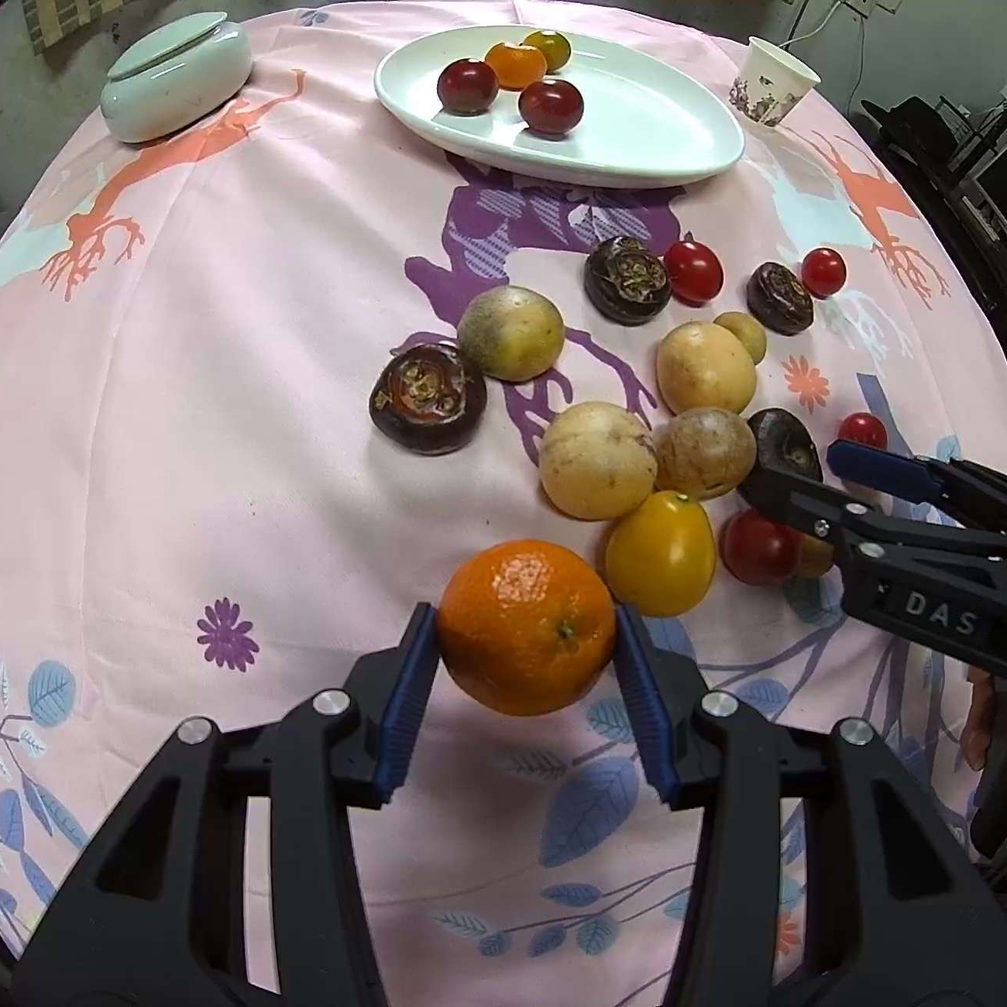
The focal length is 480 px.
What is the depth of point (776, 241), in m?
0.252
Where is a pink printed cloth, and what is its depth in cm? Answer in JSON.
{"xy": [164, 512], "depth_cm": 15.1}
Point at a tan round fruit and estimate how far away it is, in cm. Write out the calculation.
Pixel: (599, 459)
Edge pixels: (598, 402), (598, 519)
Size in the image = 519 - 402 = 117 px
Real size ≈ 3.9 cm
Depth = focal length * real size / size in the image = 480 * 3.9 / 117 = 16.0 cm
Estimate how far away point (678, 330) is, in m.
0.183
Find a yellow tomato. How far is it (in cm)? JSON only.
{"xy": [663, 550], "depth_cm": 14.6}
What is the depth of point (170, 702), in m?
0.131
